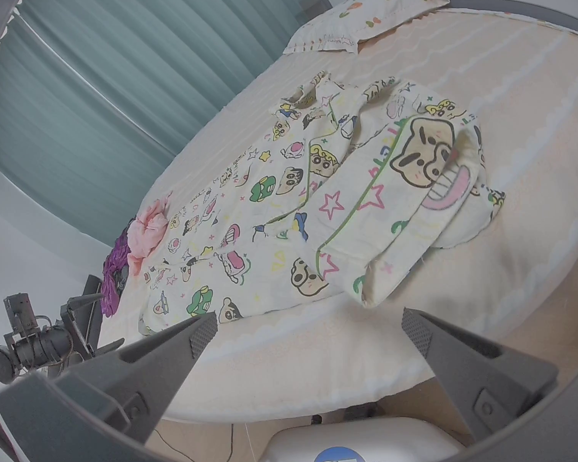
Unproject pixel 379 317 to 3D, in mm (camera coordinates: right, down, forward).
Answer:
(66, 66, 133)

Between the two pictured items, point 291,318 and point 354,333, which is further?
point 291,318

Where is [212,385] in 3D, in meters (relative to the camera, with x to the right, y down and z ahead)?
(-0.094, 0.184, 0.197)

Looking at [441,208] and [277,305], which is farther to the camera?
[277,305]

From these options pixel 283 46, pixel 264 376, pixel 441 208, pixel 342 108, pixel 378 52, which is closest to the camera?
pixel 441 208

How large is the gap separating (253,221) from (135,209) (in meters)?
2.158

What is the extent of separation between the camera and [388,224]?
13.4 centimetres

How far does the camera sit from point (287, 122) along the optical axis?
0.348 m

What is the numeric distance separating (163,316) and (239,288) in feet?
0.648

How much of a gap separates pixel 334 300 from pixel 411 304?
0.200 feet

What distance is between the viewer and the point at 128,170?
58.60 inches

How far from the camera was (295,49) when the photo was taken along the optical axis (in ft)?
2.381

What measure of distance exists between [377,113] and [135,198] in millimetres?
2214

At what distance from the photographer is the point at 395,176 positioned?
135 millimetres

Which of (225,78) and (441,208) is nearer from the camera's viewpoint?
(441,208)

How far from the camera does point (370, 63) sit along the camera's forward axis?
0.302 m

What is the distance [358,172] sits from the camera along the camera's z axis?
0.505 ft

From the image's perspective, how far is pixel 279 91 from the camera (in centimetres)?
53.8

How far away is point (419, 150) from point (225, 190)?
347 millimetres

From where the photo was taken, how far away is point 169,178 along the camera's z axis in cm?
99.7

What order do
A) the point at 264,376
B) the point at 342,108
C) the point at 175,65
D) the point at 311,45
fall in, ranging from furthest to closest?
1. the point at 175,65
2. the point at 311,45
3. the point at 342,108
4. the point at 264,376

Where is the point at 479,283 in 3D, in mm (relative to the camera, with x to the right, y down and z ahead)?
(131, 39, 99)

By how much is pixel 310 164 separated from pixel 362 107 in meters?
0.103
